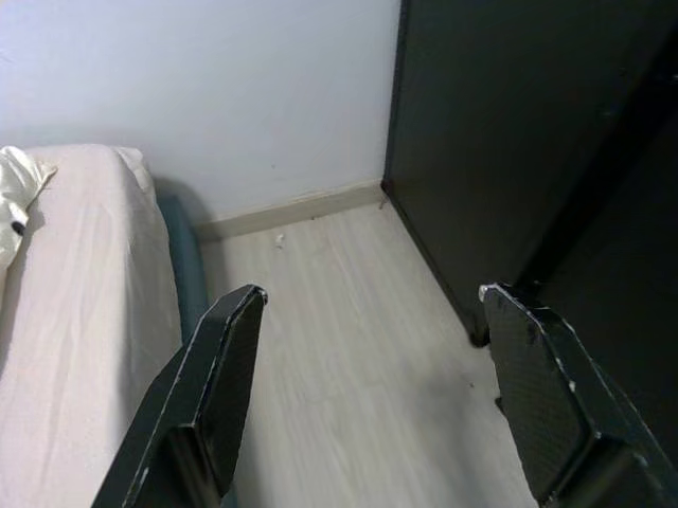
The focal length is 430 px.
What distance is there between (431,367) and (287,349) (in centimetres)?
29.4

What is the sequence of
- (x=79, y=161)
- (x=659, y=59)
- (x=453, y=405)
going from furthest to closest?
(x=453, y=405) > (x=79, y=161) > (x=659, y=59)

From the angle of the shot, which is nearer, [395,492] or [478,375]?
[395,492]

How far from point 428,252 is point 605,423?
88.6cm

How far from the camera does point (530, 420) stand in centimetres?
8.4

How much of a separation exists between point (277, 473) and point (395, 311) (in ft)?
1.29

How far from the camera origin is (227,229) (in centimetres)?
105.8

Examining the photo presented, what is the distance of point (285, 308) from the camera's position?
966 mm

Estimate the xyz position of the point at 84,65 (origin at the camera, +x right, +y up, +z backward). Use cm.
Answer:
(-41.4, 30.2, -69.7)

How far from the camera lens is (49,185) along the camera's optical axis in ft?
2.17

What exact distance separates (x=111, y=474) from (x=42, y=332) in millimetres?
523

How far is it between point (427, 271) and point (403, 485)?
0.46 metres

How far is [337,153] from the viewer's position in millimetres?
992

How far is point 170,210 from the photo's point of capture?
34.94 inches

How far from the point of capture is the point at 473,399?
823 mm

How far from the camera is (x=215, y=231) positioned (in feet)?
3.45

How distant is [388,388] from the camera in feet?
2.77

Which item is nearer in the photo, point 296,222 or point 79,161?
point 79,161

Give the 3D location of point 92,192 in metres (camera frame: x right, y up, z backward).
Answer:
(-0.373, 0.091, -0.649)

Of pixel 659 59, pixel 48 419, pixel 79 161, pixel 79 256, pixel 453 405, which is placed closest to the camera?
pixel 659 59

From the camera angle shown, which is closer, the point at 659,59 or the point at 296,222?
the point at 659,59

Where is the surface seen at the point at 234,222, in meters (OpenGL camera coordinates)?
(-0.260, 0.073, -1.050)
